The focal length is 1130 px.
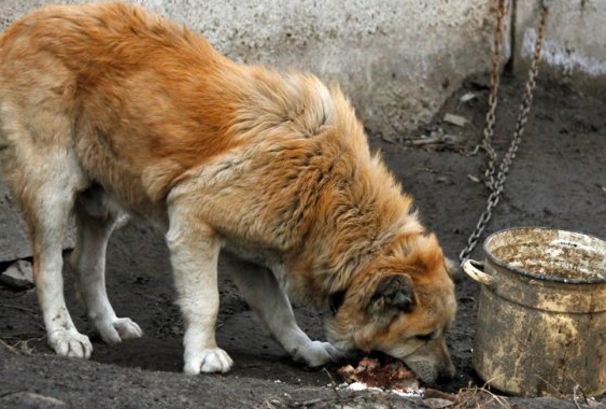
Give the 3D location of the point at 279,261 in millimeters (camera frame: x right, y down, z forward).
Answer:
(-124, 295, 5917)

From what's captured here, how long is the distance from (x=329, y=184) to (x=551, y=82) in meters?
5.05

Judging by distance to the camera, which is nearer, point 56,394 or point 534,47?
point 56,394

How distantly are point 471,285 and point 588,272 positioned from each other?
145cm

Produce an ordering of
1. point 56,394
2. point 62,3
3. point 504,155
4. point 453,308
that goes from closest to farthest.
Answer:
point 56,394
point 453,308
point 62,3
point 504,155

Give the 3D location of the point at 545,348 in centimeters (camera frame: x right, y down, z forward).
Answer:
(118, 70, 552)

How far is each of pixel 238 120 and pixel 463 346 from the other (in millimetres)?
1956

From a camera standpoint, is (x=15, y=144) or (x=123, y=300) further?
(x=123, y=300)

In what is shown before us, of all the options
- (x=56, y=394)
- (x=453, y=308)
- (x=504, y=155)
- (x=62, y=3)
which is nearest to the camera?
(x=56, y=394)

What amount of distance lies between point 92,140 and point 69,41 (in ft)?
1.79

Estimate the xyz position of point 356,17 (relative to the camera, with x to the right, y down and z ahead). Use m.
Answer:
(0.42, -1.47, 8.88)

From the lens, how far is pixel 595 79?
10.2m

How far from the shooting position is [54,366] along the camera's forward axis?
5.04 m

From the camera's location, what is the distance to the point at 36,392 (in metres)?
4.59

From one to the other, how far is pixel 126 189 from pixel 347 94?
10.2 ft

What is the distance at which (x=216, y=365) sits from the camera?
5.88 meters

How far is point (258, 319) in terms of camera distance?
648cm

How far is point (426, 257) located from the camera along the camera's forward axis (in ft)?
18.8

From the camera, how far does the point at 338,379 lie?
6.06 meters

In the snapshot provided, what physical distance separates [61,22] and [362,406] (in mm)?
2724

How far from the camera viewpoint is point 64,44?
19.9ft

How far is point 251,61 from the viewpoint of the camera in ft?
27.0

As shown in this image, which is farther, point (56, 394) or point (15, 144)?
point (15, 144)
